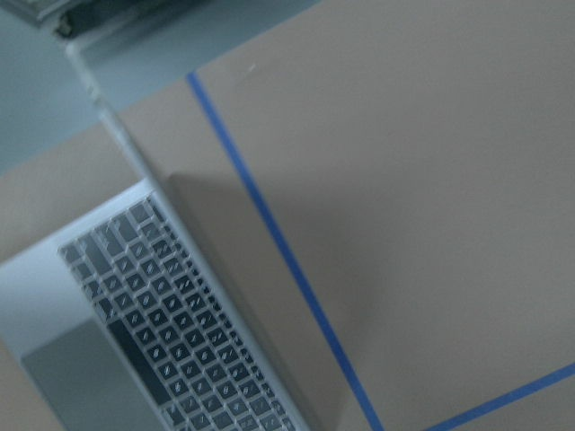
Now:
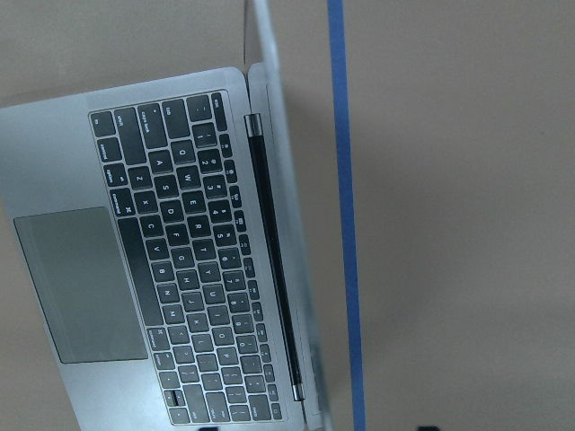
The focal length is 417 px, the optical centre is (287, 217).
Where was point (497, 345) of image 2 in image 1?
[452, 305]
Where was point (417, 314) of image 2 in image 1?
[377, 304]
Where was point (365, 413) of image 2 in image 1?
[374, 414]
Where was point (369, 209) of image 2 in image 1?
[301, 232]
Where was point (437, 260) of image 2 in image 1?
[371, 253]
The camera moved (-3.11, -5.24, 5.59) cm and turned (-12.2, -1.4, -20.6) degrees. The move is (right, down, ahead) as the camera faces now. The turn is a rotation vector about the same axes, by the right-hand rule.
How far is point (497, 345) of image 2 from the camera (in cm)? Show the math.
Match in image 1: (452, 305)
Lens distortion: small
Corrected for the turn = (452, 305) rotated by (12.2, 1.4, 20.6) degrees = (433, 270)
Disparity in y = 270 - 345 = -75 px
Pixels from centre = 270 - 217 = 53 px
Depth = (focal length × move down - pixels from centre × move ahead) / disparity = (417 × (-5.24) - 53 × 5.59) / (-75) = (-2185.08 - 296.27) / (-75) = -2481.35 / (-75) = 33.1 cm
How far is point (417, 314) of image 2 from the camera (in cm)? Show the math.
Match in image 1: (377, 304)
Lens distortion: small
Corrected for the turn = (377, 304) rotated by (12.2, 1.4, 20.6) degrees = (365, 243)
Disparity in y = 243 - 314 = -71 px
Pixels from centre = 243 - 217 = 26 px
Depth = (focal length × move down - pixels from centre × move ahead) / disparity = (417 × (-5.24) - 26 × 5.59) / (-71) = (-2185.08 - 145.34) / (-71) = -2330.42 / (-71) = 32.8 cm
